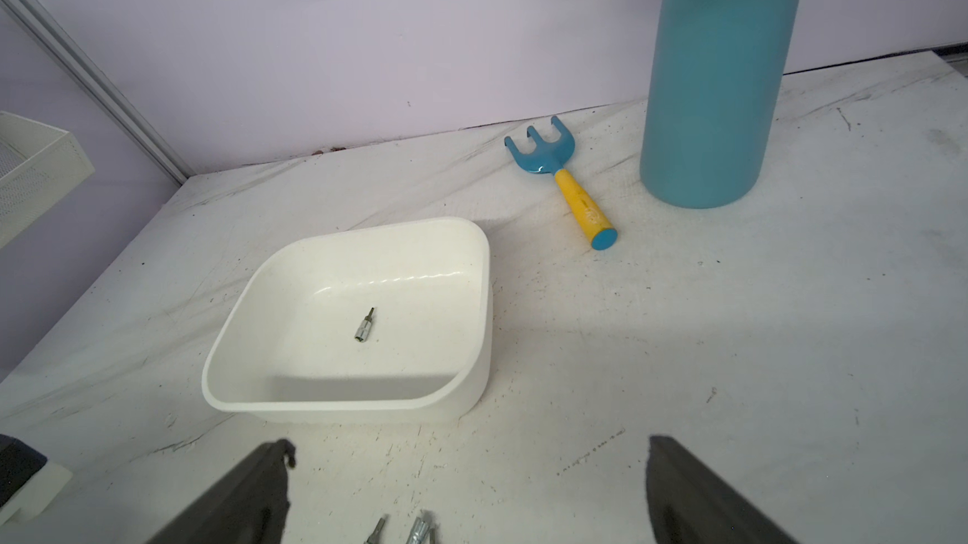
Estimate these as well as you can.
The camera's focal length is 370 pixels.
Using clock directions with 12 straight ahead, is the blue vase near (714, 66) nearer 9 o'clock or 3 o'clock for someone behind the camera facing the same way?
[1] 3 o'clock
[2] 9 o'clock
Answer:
[1]
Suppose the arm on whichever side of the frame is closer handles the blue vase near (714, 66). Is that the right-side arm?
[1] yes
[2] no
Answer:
[1]
